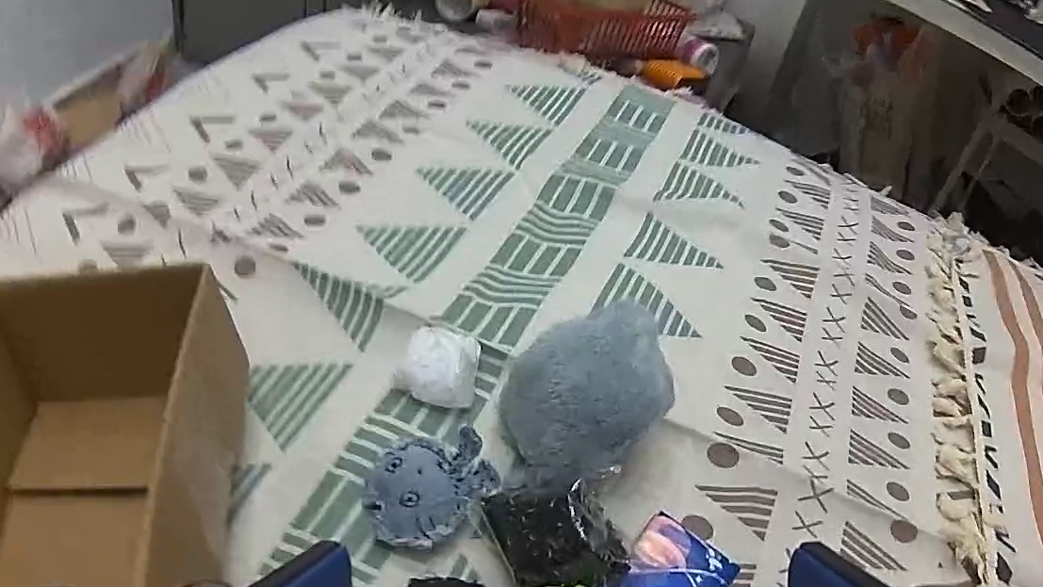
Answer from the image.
Seen from the camera, does the cardboard box located at column 73, row 439 have to move closer or farther to get over to the patterned cloth located at column 367, row 176?
Answer:
Farther
does moving the patterned cloth located at column 367, row 176 to the grey plush toy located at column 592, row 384 mean bringing it closer to the camera or farther from the camera?
Answer:
Closer
in this photo, which way does the patterned cloth located at column 367, row 176 have to slide to end up at the grey plush toy: right or left?
Answer:
Right
Assess: is the grey plush toy narrow enough for a finger spread of 7 inches? Yes or no?
Answer:
Yes
The grey plush toy: which way does the cardboard box located at column 73, row 439 have to move to get there, right or left?
Answer:
Right
